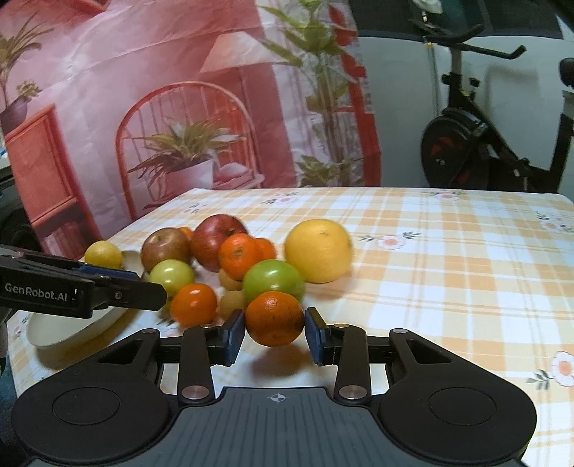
what depth is the surface at x=479, y=236 at
Options: 0.230 m | 1.515 m | 0.431 m | 0.808 m
0.230 m
what is distance of the mandarin @ x=274, y=318 to the camera
Options: 0.295 m | 0.133 m | 0.198 m | 0.089 m
0.133 m
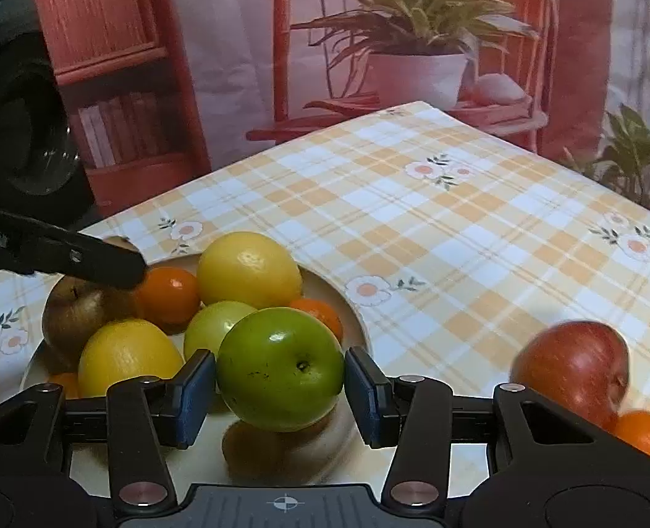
what depth is the plate @ x=346, y=311 at
Options: 0.144 m | 0.251 m
0.251 m
what is distance of the green apple @ x=280, y=369 to the camera
Options: 0.197 m | 0.130 m
0.130 m
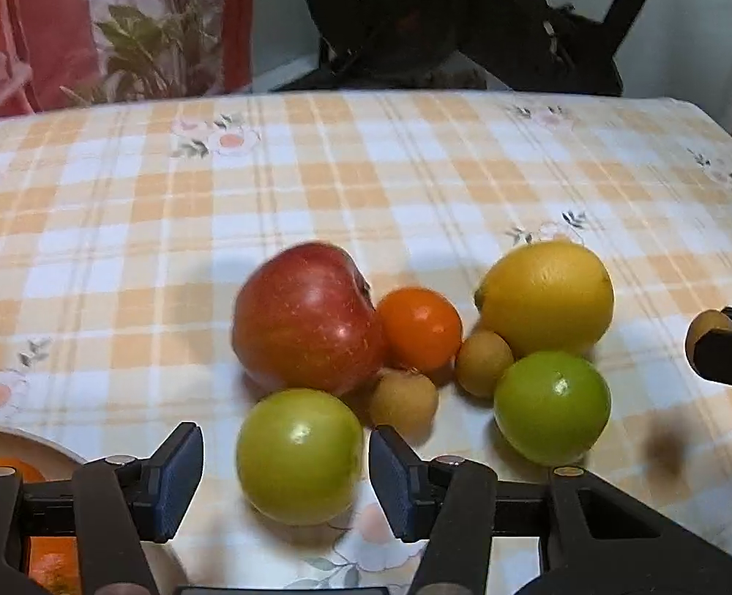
what depth is the pale plate @ x=3, y=435 at
Options: 0.078 m | 0.165 m | 0.036 m | 0.017 m
0.165 m
what is distance of the surface at x=333, y=387 to the camera
Options: 0.200 m | 0.101 m
0.200 m
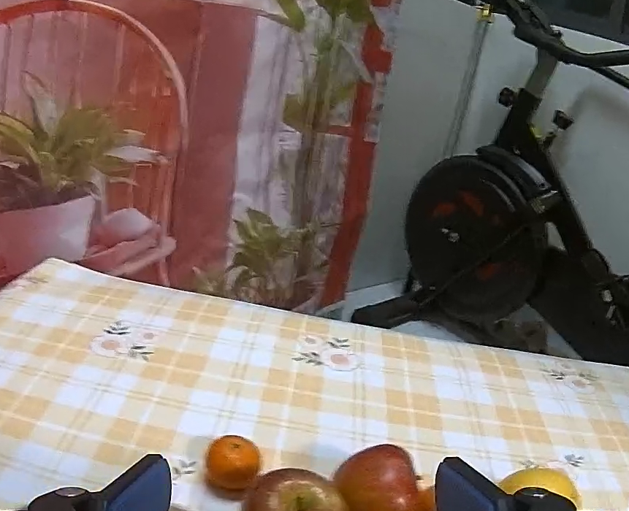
what depth is the surface at x=431, y=162 at
Options: 1.735 m | 0.899 m
1.735 m
what is distance of the small orange @ x=233, y=463 to the camera
Options: 0.151 m | 0.070 m | 0.327 m
0.327 m
